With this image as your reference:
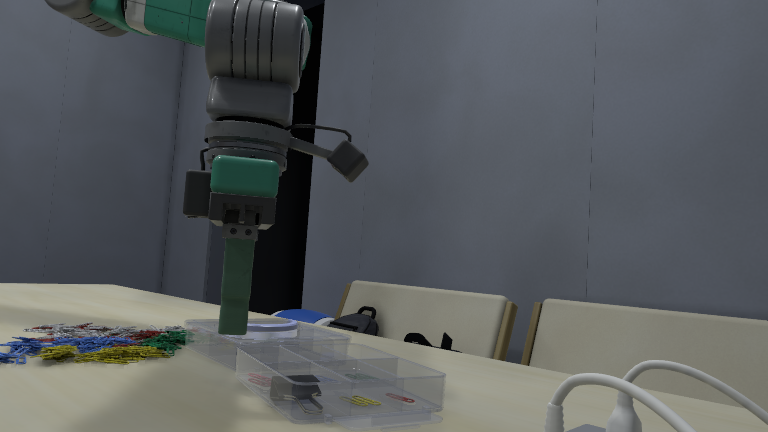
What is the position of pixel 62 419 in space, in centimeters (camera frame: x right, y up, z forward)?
(-19.5, -12.3, 34.3)

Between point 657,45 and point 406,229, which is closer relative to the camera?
point 657,45

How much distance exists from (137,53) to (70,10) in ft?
7.790

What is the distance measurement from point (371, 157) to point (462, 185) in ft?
1.427

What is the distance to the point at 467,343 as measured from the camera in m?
1.465

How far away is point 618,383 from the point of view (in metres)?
0.246

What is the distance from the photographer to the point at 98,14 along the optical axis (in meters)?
0.886

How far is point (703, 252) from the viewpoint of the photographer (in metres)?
1.311

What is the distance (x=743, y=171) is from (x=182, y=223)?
258.6 cm

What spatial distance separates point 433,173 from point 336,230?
50.1 centimetres

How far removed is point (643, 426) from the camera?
41.4 centimetres

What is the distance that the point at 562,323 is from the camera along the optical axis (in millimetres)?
1425

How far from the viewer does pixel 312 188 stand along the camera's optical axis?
231.1 centimetres

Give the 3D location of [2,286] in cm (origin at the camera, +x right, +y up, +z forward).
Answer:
(-80.4, -14.9, 119.1)

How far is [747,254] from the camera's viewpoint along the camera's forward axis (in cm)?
125.1

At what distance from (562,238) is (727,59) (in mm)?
577

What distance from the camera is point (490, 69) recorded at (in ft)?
5.806

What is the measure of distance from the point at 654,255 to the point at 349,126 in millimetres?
1220

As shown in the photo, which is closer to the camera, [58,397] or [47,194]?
[58,397]

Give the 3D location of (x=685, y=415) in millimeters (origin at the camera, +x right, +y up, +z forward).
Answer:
(243, -161, 456)

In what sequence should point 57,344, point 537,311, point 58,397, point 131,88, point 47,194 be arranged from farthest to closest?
1. point 131,88
2. point 47,194
3. point 537,311
4. point 57,344
5. point 58,397

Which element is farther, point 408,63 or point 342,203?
point 342,203

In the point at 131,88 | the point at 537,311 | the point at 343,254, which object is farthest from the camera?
the point at 131,88
